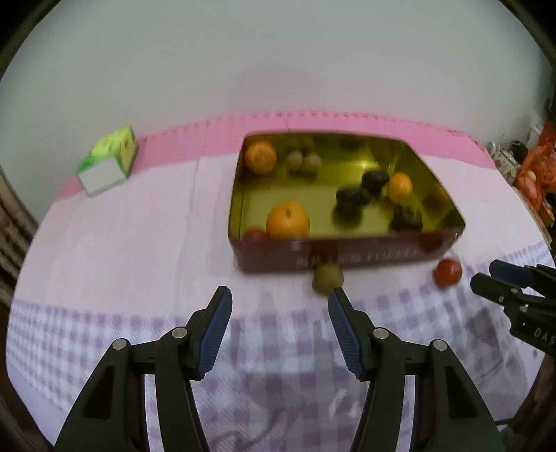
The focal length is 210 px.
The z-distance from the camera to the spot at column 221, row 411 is twelve centimetres.
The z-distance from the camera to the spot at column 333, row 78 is thirty-six centimetres.
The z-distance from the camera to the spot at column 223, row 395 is thirteen centimetres.
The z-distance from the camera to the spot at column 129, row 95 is thirty-one centimetres.
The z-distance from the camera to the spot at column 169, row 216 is twenty-four centimetres.
